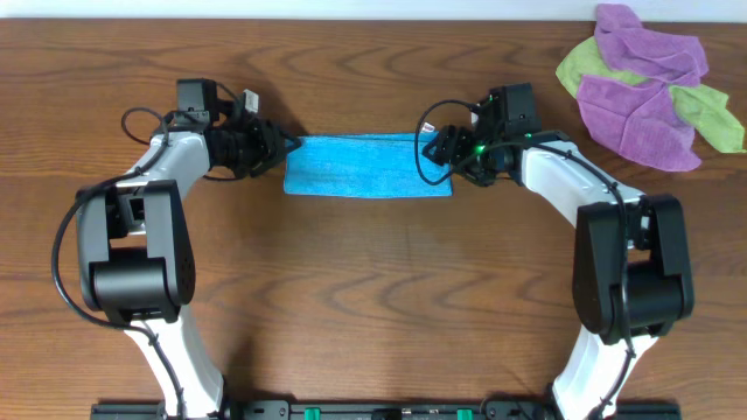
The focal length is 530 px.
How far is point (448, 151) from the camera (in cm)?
84.0
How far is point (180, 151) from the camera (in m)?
0.627
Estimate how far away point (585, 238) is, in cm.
50.4
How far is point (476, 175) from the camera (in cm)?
85.7
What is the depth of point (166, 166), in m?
0.580
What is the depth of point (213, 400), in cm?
66.1
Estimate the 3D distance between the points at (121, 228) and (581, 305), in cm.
47.2
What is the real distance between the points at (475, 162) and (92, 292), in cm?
55.3
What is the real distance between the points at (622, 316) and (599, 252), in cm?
6.4
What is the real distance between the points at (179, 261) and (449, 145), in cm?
48.2
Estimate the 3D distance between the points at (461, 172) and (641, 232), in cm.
36.1
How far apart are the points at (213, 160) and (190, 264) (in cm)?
21.4
